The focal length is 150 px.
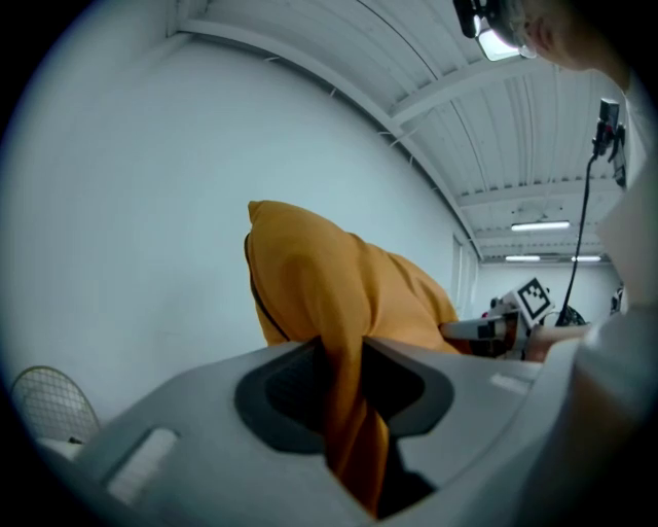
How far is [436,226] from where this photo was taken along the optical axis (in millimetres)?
2064

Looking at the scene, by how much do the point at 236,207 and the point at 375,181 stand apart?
3.691ft

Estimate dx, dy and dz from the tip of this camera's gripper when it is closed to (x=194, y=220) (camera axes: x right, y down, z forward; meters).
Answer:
(-0.646, -0.245, 0.445)

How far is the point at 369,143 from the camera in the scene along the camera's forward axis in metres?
1.233

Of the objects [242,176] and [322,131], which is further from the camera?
[322,131]

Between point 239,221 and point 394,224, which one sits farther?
point 394,224

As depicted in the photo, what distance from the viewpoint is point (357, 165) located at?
3.725 ft

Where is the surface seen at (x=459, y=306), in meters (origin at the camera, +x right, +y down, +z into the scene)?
(2.940, 1.031, 3.017)

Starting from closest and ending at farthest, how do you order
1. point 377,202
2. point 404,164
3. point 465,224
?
1. point 377,202
2. point 404,164
3. point 465,224

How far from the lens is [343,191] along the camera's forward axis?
3.444 feet

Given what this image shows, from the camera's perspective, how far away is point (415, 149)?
1.316m

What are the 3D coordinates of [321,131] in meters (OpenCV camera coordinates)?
(-0.098, -0.969, 0.939)

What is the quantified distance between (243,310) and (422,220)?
203.6cm

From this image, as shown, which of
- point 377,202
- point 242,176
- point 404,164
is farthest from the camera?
point 404,164

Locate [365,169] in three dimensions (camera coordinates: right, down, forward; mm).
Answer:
(262, -792, 1186)

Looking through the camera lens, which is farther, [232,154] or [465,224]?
[465,224]

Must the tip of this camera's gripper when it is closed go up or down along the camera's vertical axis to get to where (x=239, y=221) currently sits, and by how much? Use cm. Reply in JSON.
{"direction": "up", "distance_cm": 25.4}

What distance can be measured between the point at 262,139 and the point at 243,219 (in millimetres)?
508

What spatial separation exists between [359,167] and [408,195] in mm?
777

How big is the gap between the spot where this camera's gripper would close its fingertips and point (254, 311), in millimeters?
756

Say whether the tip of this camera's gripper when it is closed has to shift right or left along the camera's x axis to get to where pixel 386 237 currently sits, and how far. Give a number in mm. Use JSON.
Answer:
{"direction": "right", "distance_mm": 443}

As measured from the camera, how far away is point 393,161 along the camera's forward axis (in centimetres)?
144.8

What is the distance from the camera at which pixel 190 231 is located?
546 mm

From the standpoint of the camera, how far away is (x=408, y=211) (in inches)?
61.76

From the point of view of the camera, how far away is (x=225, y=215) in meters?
0.638

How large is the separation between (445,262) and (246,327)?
284.5cm

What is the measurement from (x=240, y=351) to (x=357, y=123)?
1.958 m
